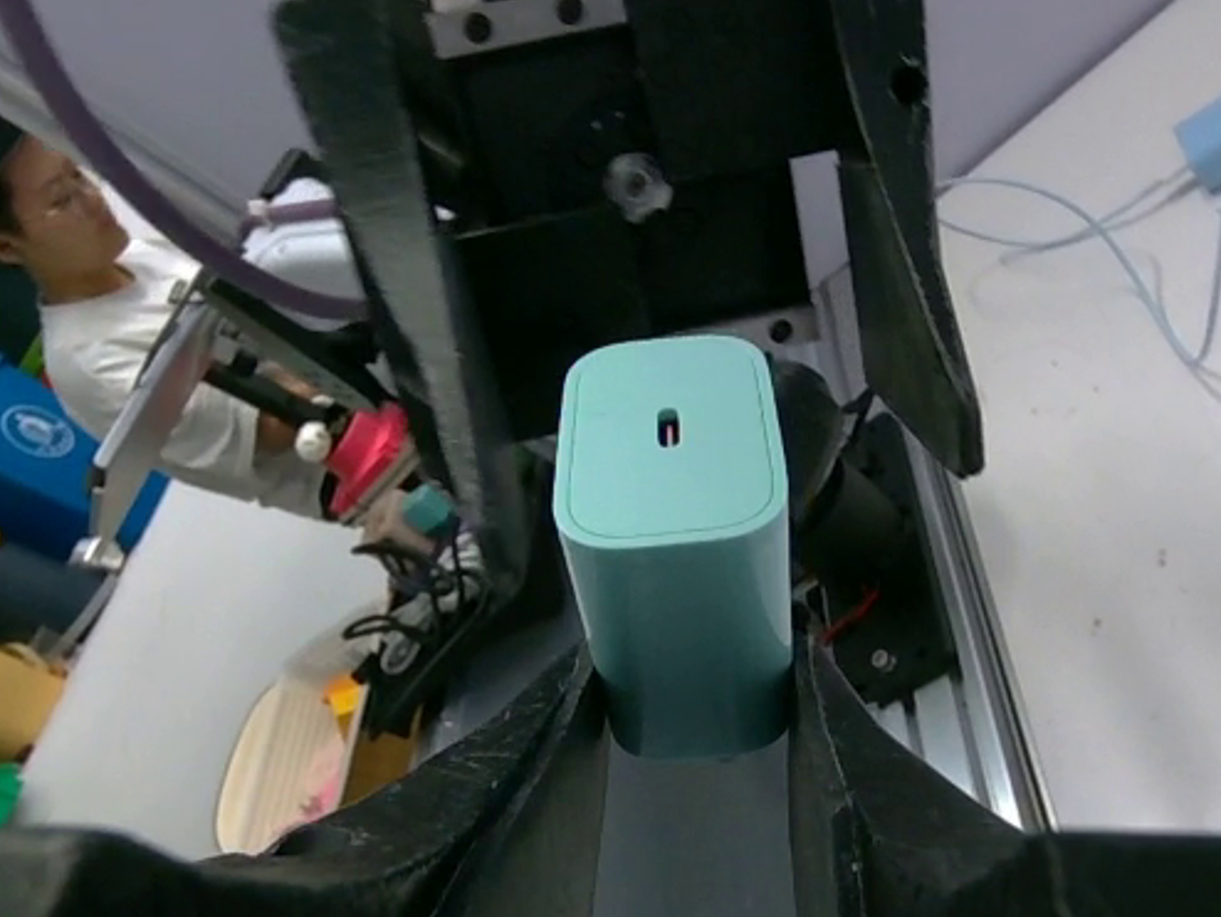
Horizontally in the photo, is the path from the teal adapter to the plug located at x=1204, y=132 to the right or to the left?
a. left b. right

b

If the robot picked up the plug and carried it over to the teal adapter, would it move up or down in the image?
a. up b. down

b

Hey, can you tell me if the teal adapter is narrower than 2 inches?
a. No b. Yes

b

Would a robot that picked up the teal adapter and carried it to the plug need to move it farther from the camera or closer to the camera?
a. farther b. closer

a

